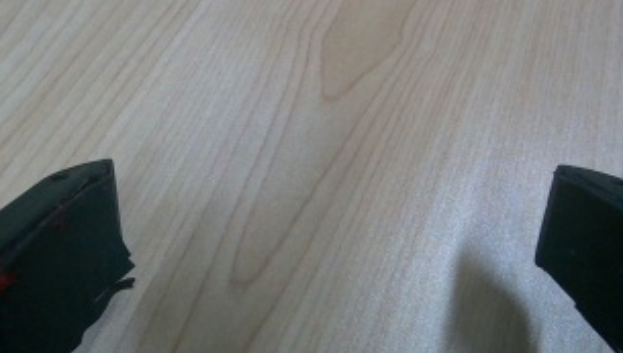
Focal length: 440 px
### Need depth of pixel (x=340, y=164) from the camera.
4.7 in.

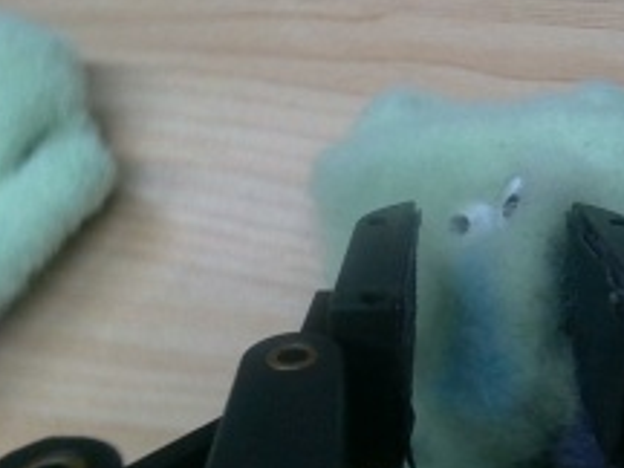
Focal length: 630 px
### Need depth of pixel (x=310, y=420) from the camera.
2.2 in.

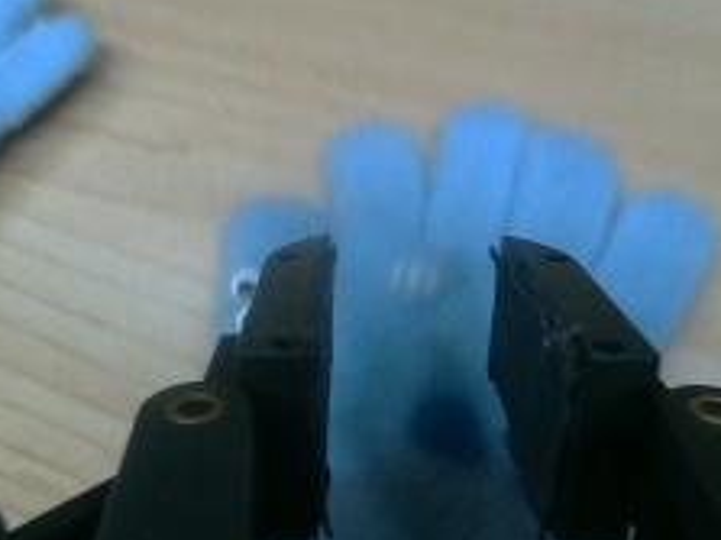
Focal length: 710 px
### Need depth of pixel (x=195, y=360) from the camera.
5.1 in.

